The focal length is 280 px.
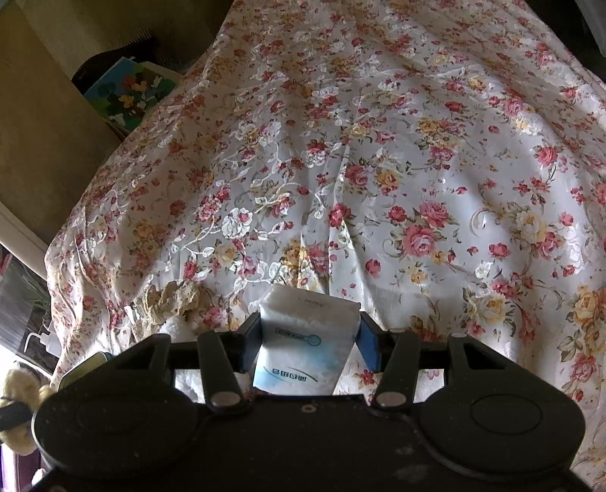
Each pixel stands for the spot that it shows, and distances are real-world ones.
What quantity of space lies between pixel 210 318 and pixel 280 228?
11.0 centimetres

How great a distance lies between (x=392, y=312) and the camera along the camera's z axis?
0.191 meters

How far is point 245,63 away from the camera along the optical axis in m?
0.448

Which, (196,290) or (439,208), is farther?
(196,290)

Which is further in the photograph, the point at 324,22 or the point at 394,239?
the point at 324,22

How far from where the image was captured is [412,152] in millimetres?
250

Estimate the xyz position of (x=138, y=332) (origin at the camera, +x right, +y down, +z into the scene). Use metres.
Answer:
(-0.188, 0.091, 0.259)

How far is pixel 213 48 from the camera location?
0.447 meters

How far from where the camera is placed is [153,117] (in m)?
0.463

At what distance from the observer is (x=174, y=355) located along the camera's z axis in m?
0.081

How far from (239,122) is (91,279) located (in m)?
0.323

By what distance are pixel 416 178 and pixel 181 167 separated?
315mm

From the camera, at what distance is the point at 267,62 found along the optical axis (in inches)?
16.53

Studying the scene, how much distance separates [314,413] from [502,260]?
170 millimetres

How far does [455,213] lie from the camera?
0.202 meters

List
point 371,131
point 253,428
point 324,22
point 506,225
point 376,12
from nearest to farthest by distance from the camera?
point 253,428 < point 506,225 < point 371,131 < point 376,12 < point 324,22

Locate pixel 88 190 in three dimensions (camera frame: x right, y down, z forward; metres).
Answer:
(-0.403, -0.107, 0.390)

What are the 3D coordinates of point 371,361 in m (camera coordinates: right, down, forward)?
(0.023, 0.043, 0.100)

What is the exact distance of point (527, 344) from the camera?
128 millimetres

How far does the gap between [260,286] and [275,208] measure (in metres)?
0.080

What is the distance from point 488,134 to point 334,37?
351 mm

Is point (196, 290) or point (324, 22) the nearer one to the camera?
point (196, 290)

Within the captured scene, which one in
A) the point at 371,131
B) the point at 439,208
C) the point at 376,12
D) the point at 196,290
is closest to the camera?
the point at 439,208
